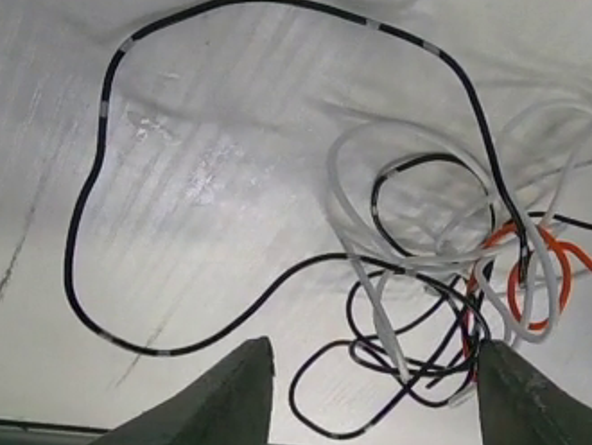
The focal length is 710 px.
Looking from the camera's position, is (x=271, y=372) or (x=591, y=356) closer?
(x=271, y=372)

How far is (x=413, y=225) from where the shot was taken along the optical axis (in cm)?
17.9

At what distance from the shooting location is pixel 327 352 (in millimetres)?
218

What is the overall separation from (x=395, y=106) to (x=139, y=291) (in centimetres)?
8.2

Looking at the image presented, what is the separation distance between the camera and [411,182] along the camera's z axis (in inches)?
6.60

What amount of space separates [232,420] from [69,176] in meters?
0.070

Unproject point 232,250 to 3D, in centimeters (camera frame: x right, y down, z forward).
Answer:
(-1.5, 0.7, 17.7)

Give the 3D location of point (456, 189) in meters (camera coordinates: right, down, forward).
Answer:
(0.040, -0.008, 0.171)

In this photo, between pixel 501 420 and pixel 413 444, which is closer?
pixel 501 420

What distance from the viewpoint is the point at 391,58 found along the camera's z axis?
0.464 feet

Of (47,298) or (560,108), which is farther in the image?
(47,298)

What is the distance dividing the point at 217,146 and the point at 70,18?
38 millimetres

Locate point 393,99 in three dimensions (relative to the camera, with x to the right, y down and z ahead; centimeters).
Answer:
(2.1, -2.6, 14.9)

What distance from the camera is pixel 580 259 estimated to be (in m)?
0.193

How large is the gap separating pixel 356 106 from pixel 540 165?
52 mm

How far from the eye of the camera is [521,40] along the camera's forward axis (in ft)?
0.464

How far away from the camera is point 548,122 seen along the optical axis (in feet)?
0.520

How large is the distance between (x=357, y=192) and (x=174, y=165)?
0.139 ft

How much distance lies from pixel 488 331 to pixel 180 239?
98 mm

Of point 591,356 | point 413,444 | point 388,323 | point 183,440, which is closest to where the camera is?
point 183,440

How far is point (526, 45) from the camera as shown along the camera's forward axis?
0.142 m

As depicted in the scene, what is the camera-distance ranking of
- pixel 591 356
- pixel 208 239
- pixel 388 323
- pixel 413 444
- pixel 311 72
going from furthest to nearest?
pixel 413 444 > pixel 591 356 > pixel 388 323 > pixel 208 239 > pixel 311 72

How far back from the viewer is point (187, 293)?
18.8 cm
